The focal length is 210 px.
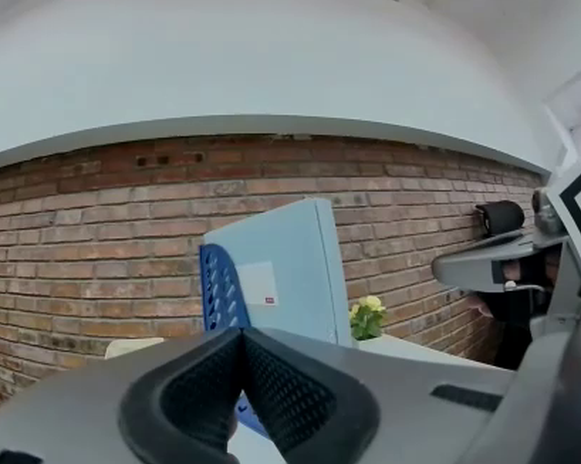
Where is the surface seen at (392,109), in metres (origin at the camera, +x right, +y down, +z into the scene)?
(0.384, -0.430, 0.699)

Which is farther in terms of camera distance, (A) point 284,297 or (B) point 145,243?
(B) point 145,243

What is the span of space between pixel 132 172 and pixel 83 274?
0.362 metres

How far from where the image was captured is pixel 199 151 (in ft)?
2.039

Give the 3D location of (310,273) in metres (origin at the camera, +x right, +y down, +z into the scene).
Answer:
(0.022, 0.045, 0.238)

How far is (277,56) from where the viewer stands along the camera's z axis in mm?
603

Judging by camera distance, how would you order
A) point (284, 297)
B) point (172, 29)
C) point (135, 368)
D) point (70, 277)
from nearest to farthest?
point (135, 368)
point (284, 297)
point (70, 277)
point (172, 29)

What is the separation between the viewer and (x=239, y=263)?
0.303 metres

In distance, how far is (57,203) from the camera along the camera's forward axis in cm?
44.9

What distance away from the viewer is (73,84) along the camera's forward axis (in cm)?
38.6

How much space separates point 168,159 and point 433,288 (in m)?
1.090

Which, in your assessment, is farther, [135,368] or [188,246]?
[188,246]

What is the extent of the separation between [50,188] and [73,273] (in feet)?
1.082

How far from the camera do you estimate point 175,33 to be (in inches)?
20.34

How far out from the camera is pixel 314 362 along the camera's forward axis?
7.4cm

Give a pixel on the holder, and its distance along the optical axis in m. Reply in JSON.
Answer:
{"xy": [219, 287], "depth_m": 0.322}

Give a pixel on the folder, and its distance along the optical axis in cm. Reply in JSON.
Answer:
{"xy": [281, 278], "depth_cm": 25.8}

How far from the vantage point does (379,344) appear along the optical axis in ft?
1.610

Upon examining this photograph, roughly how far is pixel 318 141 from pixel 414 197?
45.4 centimetres
